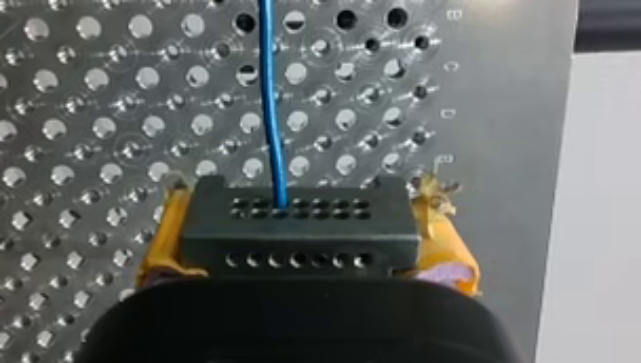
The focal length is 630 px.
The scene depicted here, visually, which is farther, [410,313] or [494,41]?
[494,41]

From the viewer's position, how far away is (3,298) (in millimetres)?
289

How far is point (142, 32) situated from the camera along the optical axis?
0.251m

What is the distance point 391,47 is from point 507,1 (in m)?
0.052

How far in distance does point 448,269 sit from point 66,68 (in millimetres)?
197

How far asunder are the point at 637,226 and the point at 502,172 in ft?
0.399

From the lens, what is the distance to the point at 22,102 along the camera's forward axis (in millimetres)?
256

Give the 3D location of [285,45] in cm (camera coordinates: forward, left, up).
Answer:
(26.2, 1.4, 5.6)

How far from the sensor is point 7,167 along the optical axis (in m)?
0.266

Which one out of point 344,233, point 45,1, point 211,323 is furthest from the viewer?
point 45,1

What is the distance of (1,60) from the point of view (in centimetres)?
24.9

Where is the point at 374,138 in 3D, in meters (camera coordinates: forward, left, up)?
(0.291, -0.025, 0.020)

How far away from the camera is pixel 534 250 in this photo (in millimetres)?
317

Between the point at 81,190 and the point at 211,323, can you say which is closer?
the point at 211,323

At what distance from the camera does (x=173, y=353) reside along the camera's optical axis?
7.6 centimetres

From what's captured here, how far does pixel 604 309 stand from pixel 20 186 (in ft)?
1.087

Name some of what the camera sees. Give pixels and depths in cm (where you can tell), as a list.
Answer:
- cable [268, 51]
- black connector [298, 226]: 11.2 cm

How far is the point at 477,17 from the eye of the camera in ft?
0.900
